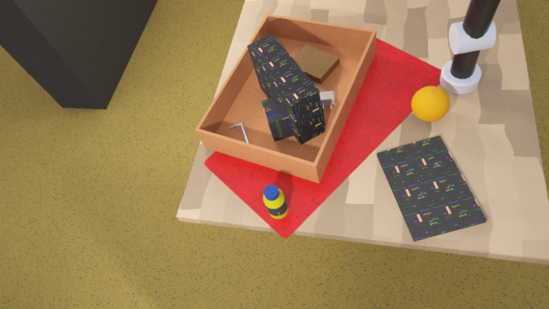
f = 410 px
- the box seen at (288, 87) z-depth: 34 in
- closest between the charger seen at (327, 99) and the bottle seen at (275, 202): The bottle
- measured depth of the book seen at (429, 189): 33 in
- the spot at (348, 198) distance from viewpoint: 34 in
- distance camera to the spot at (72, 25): 71 in
